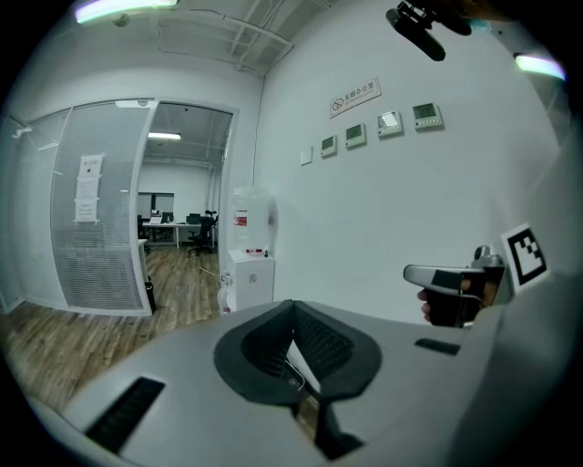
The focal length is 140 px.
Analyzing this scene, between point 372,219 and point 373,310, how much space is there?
0.32m

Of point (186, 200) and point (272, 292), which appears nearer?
point (272, 292)

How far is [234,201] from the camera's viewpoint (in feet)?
2.78

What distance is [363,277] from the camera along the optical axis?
0.44m

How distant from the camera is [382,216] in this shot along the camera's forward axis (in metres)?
0.39

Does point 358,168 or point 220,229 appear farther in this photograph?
point 220,229

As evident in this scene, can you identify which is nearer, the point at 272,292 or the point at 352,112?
the point at 352,112

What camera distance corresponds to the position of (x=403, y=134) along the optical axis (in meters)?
0.30

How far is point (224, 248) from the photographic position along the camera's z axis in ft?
4.64

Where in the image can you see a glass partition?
(100, 219)

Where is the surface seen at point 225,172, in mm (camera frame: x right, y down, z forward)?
(-689, -646, 1339)

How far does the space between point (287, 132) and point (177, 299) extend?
2.23 meters

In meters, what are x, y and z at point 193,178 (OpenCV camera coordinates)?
(-3.045, -1.733, 3.702)

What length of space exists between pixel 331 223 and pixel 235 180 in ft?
3.96

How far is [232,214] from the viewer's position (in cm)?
138.6

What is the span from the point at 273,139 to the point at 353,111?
73.2cm

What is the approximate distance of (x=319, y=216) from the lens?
24.39 inches

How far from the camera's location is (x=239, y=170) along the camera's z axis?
135.2 centimetres

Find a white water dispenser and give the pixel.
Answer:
(248, 279)
